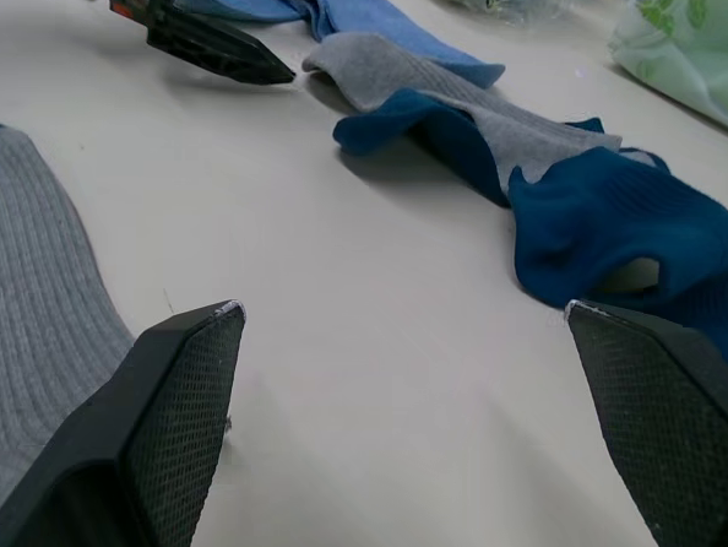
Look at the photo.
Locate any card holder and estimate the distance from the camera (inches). Can't see any card holder
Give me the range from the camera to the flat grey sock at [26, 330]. Around 5.4 inches
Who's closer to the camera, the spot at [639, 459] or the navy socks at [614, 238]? The spot at [639, 459]
